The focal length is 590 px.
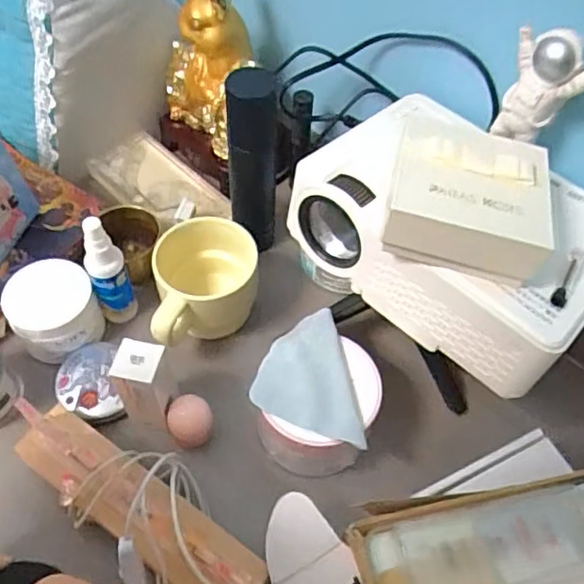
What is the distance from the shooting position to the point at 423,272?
1.212ft

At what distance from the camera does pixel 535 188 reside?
0.357m

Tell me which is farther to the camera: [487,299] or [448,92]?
[448,92]

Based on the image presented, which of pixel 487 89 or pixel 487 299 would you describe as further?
pixel 487 89

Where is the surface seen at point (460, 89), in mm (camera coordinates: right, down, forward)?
(131, -159, 462)

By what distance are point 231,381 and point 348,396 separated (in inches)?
4.76

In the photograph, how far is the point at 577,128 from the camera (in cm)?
41.6

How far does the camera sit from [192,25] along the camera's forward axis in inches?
20.46

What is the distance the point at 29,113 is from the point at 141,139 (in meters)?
0.118

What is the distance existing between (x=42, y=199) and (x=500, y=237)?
0.441m

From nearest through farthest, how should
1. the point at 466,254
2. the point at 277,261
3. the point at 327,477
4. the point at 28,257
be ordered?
the point at 466,254
the point at 327,477
the point at 28,257
the point at 277,261

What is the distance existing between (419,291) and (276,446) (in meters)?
0.151

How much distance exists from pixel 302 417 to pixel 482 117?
27.5 centimetres

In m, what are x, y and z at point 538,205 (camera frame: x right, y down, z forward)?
(0.144, -0.050, 0.346)

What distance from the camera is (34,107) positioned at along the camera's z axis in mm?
554

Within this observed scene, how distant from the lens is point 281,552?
379 mm

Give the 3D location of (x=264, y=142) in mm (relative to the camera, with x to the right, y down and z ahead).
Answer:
(-26, -138, 548)

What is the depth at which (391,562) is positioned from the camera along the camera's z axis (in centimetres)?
35.0

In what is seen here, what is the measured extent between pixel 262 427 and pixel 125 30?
1.274ft

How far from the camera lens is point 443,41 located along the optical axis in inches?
17.65

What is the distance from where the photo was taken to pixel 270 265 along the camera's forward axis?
57.6 centimetres

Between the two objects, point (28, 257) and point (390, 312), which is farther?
point (28, 257)

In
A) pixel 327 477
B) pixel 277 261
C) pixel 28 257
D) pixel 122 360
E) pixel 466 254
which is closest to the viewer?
pixel 466 254
